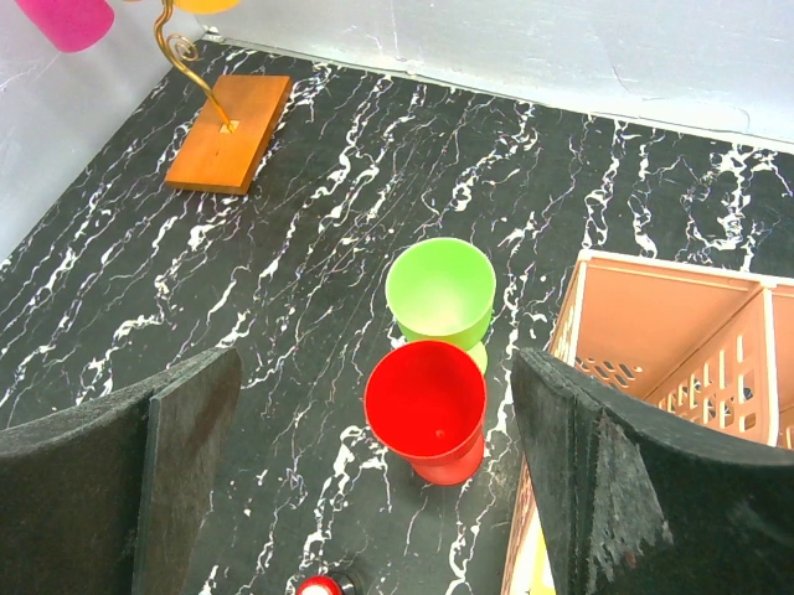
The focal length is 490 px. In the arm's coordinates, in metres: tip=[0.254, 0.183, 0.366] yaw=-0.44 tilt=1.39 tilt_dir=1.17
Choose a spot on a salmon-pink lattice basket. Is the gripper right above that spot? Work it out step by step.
Salmon-pink lattice basket: pixel (690, 337)
Spot straight below the gripper: (452, 499)
Gap right in the image: about 0.157 m
Gap up in the image: about 0.058 m
Image right, in the arm's axes = (cos(yaw), sin(yaw)) = (cos(-0.44), sin(-0.44)) = (0.905, -0.426)
Image up, in the arm's axes = (-sin(yaw), cos(yaw)) = (0.426, 0.905)
Move = gap right * image right + gap up * image up = 0.157 * (0.905, -0.426) + 0.058 * (0.426, 0.905) = (0.167, -0.014) m
New position = tip + move = (0.254, 0.183) + (0.167, -0.014) = (0.421, 0.169) m
Length of the move = sqrt(0.167^2 + (-0.014)^2) = 0.168 m
Lined up (within 0.02 m)? 0.168 >= 0.02, so no
